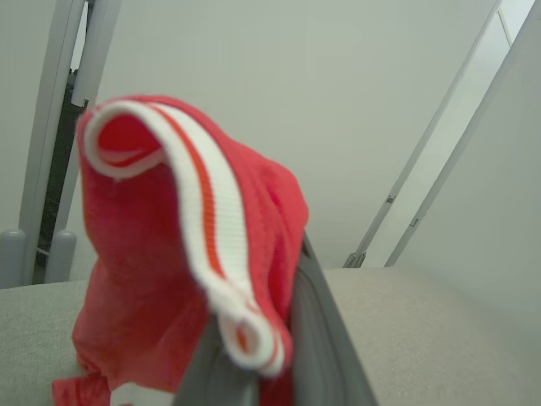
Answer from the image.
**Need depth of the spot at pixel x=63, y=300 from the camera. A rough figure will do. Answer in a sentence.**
From the lens, the spot at pixel x=63, y=300 is about 29 cm away.

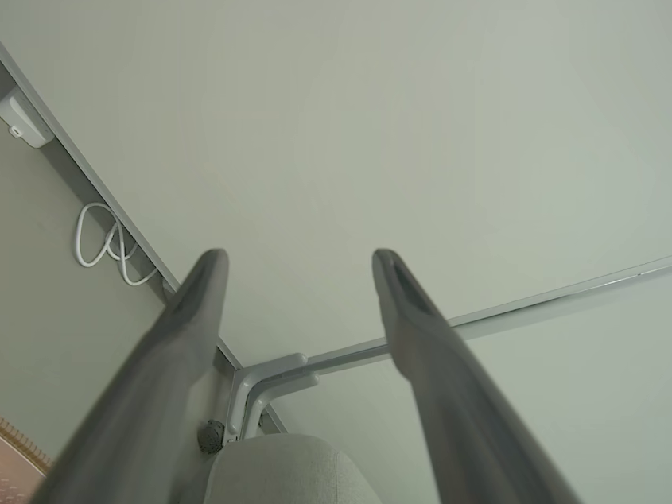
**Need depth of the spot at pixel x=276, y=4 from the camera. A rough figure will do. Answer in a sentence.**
From the lens, the spot at pixel x=276, y=4 is about 54 cm away.

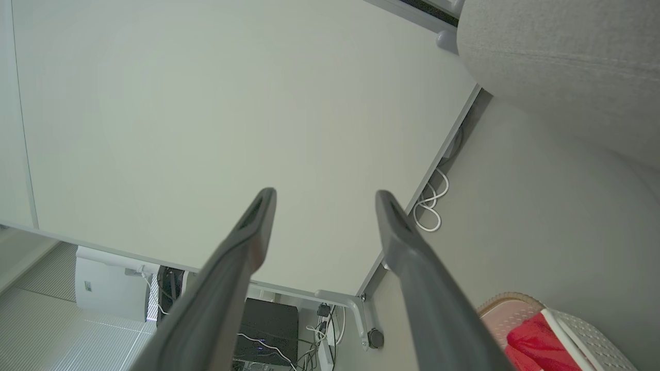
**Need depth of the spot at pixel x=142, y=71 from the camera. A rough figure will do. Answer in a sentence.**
From the lens, the spot at pixel x=142, y=71 is about 60 cm away.

